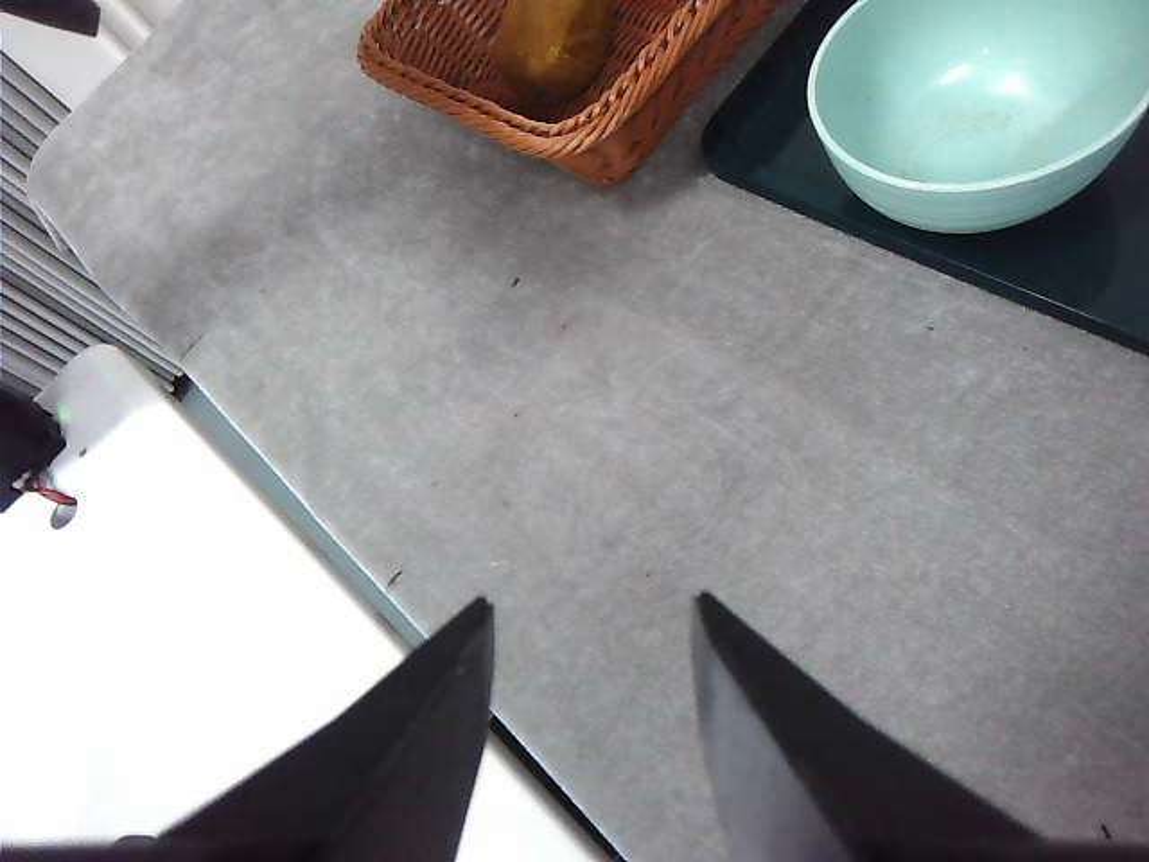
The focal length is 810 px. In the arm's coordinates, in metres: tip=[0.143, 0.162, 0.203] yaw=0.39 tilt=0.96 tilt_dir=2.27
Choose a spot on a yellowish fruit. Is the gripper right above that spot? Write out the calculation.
Yellowish fruit: pixel (553, 43)
Spot straight below the gripper: (805, 775)
Gap right in the image ≈ -0.069 m
Gap up in the image ≈ 0.332 m
Image right, in the arm's axes = (cos(yaw), sin(yaw)) = (cos(0.39), sin(0.39)) = (0.925, 0.380)
Image up, in the arm's axes = (-sin(yaw), cos(yaw)) = (-0.380, 0.925)
Move = gap right × image right + gap up × image up = -0.069 × (0.925, 0.380) + 0.332 × (-0.380, 0.925) = (-0.190, 0.281) m
Target = tip + move = (0.143, 0.162) + (-0.190, 0.281) = (-0.047, 0.443) m
Length of the move = √((-0.190)² + 0.281²) = 0.339 m
Lined up (within 0.02 m)? 0.339 ≥ 0.02, so no
